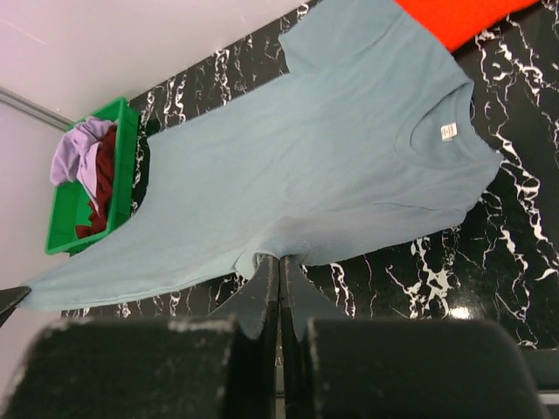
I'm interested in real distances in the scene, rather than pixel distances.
Between the spot at column 429, row 333 and the spot at column 438, row 57, how far is it? Tell me briefly.
Around 58.5 cm.
Between the spot at column 61, row 17 and the spot at column 216, row 66, how far is it? Tell me briefly.
Around 32.3 cm.
Between the spot at column 255, row 223 and the spot at column 504, row 44, how far is it? Tell me briefly.
Around 45.6 cm.
Estimate depth: the spot at column 255, row 223. Tell me briefly.
55.7 cm from the camera.
Distance of the spot at column 438, row 57 from the lens? Tell me briefly.
Looks like 51.3 cm.
What's the z-distance of the spot at column 429, row 333 from the camera? Tell me briefly.
The depth is 3.3 cm.
What is the range offset of the spot at column 105, row 203 behind the spot at column 504, row 44? Tell me briefly.
Around 26.6 cm deeper.
Guess how far the spot at column 216, row 66 is from the lens. Tell me briefly.
About 80.5 cm from the camera.
